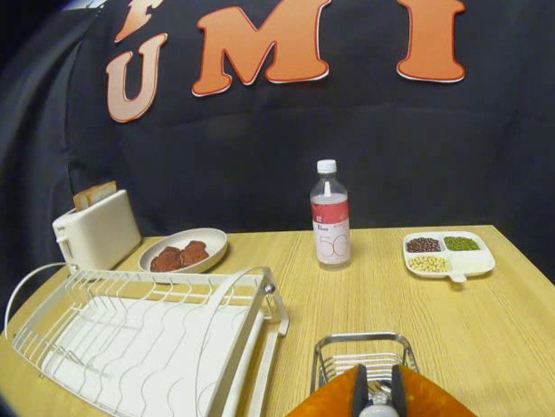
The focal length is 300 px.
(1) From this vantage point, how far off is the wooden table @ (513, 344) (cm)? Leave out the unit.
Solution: 22.1
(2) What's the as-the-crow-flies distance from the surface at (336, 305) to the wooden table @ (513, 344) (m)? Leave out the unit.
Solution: 0.239
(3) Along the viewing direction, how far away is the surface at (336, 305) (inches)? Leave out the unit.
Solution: 14.7
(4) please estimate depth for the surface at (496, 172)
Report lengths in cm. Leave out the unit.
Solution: 53.0
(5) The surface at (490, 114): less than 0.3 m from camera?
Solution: no
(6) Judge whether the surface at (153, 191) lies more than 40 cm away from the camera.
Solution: yes
